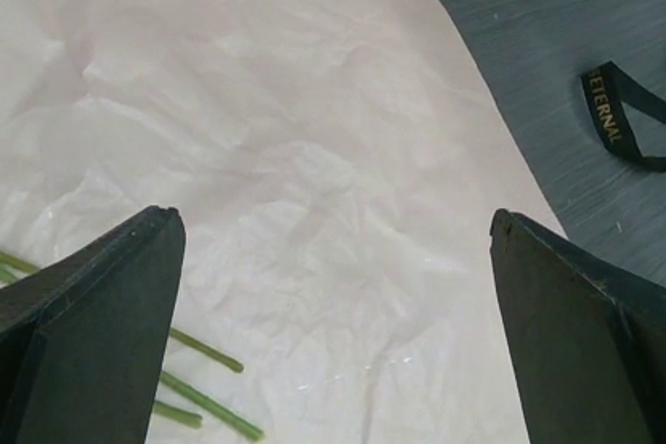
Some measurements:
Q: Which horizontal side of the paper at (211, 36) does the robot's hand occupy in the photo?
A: right
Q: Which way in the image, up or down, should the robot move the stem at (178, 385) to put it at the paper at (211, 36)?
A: up
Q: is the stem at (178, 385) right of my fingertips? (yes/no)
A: no
